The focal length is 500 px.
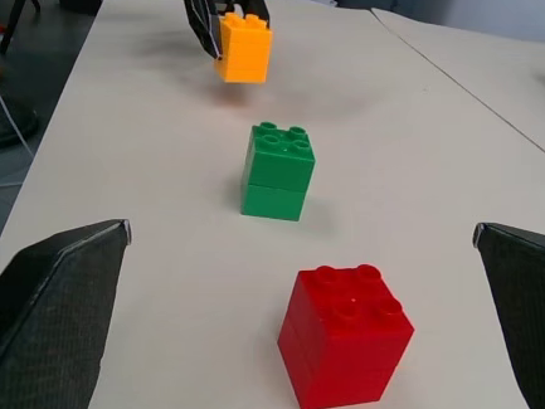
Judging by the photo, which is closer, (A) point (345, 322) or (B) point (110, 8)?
(A) point (345, 322)

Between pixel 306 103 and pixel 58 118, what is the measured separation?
184mm

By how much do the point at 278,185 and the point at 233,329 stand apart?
0.269 ft

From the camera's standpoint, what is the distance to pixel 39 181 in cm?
24.1

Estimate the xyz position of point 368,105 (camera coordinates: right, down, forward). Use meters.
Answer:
(0.081, -0.084, 0.419)

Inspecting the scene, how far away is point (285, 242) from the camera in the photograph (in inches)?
9.48

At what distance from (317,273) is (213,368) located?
0.05m

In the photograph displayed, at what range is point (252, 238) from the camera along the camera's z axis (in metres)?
0.24

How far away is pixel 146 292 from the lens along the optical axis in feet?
0.64

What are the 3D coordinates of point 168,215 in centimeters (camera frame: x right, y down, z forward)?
(-5.0, 0.5, 24.0)

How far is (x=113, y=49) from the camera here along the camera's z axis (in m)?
0.40

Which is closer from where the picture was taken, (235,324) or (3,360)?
(3,360)

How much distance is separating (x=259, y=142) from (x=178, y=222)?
54 millimetres

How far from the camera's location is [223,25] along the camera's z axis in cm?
32.6

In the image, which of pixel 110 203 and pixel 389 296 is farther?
pixel 110 203

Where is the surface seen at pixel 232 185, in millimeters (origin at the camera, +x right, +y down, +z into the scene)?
(-22, -10, 273)

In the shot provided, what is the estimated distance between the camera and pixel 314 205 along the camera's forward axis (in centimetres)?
27.3

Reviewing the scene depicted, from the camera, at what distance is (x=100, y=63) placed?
0.37 meters

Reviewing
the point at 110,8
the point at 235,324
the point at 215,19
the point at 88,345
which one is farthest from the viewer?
the point at 110,8

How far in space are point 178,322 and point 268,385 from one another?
41 mm

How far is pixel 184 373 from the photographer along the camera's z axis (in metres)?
0.17

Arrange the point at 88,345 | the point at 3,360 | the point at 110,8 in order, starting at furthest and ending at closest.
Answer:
1. the point at 110,8
2. the point at 88,345
3. the point at 3,360

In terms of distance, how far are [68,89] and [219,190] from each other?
13.8 centimetres
